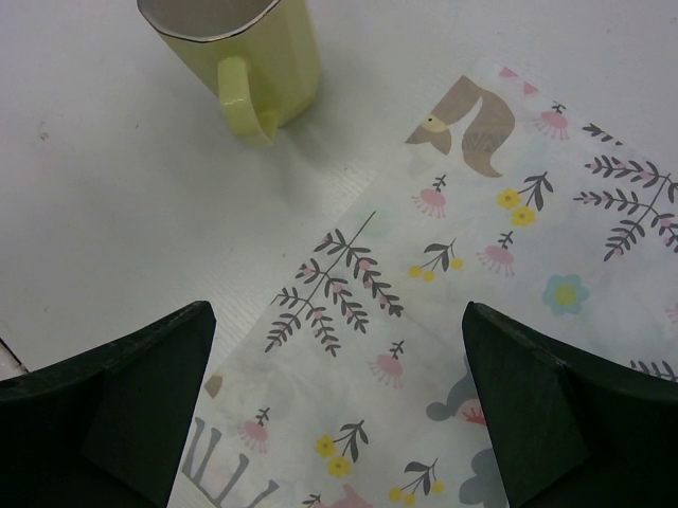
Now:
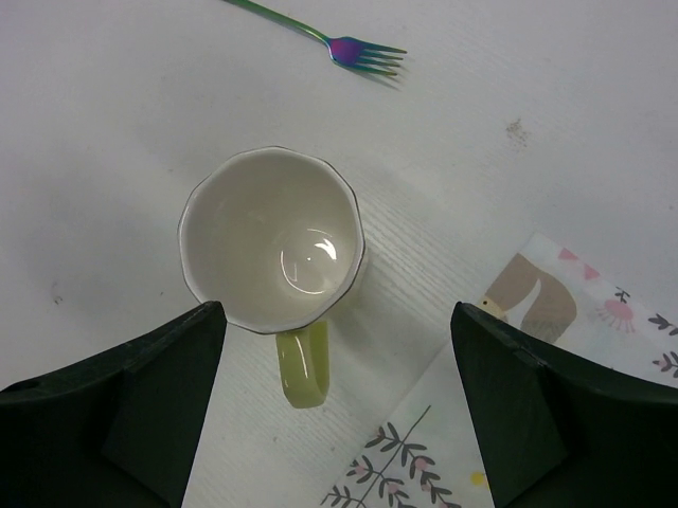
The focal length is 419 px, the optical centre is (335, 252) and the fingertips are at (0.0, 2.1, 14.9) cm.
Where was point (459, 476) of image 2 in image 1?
[399, 273]
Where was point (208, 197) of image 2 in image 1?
out of view
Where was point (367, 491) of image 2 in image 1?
[313, 291]
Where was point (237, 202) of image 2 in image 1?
out of view
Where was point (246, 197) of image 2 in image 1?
out of view
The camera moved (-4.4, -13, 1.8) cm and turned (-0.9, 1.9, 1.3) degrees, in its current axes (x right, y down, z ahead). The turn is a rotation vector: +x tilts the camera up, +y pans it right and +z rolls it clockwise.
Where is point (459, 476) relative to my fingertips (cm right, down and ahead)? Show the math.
Match in image 1: (399, 273)
Lens distortion: small
Corrected for the turn = (399, 273) rotated by (0.9, -1.9, -1.3) degrees = (385, 265)
Parallax in y = 265 - 476 = -211 px
Pixels from centre = 265 - 252 = 13 px
Depth = (focal length * move down - pixels from centre * move ahead) / parallax = (419 * (-13) - 13 * 1.8) / (-211) = (-5447 - 23.4) / (-211) = -5470.4 / (-211) = 25.9 cm
Right of the camera: about 7.7 cm
Down from the camera: about 14.1 cm
Offset = (right, down, depth) - fingertips = (7.7, 14.1, 25.9) - (0.0, 2.1, 14.9) = (7.7, 12.0, 11.0) cm
Would closing now pinch that exact spot? no
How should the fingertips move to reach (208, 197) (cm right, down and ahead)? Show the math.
Match in image 1: out of view, so can't triangulate
Estimated depth: about 18.9 cm
Right of the camera = (x - centre x) * depth / focal length = (208 - 335) * 18.9 / 419 = -5.7 cm
Down from the camera = (y - centre y) * depth / focal length = (197 - 252) * 18.9 / 419 = -2.5 cm
Offset = (right, down, depth) - fingertips = (-5.7, -2.5, 18.9) - (0.0, 2.1, 14.9) = (-5.7, -4.6, 4.0) cm
Would closing now pinch that exact spot? no
